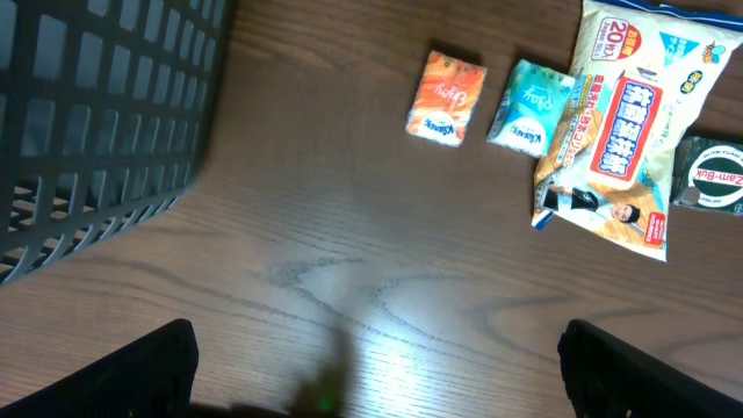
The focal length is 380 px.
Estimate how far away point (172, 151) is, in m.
0.300
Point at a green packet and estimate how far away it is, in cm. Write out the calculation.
Location: (708, 170)
Edge pixels: (706, 209), (713, 139)
Span in pixels = √((713 − 706)² + (209 − 139)²) = 70 px
Physical span ≈ 6.4 cm
Depth = focal length × physical span ÷ span in pixels = 380 × 6.4 ÷ 70 = 34.7 cm
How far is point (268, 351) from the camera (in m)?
0.404
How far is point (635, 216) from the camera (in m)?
0.327
